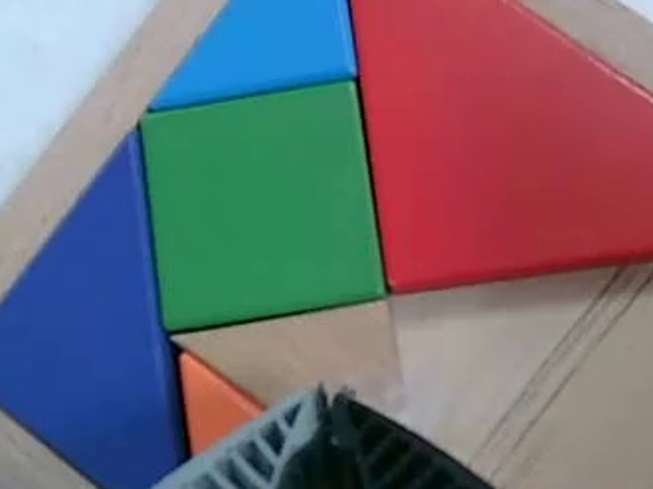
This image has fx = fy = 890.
If the image were displayed upside down on a monitor, which of the green square near (x=266, y=202) or the light blue triangle near (x=272, y=12) would a viewer see further up the screen?
the green square
If the items were numbered upward starting from the bottom of the picture, which of the green square near (x=266, y=202) or the light blue triangle near (x=272, y=12) gets the larger number?
the light blue triangle
Scanning the image like a line of Arabic text, which would you come to first, the large red triangle near (x=539, y=123) or the light blue triangle near (x=272, y=12)?
the large red triangle
If the light blue triangle near (x=272, y=12) were nudged slightly rightward in the image, would it get farther sideways from the large red triangle near (x=539, y=123)?
no
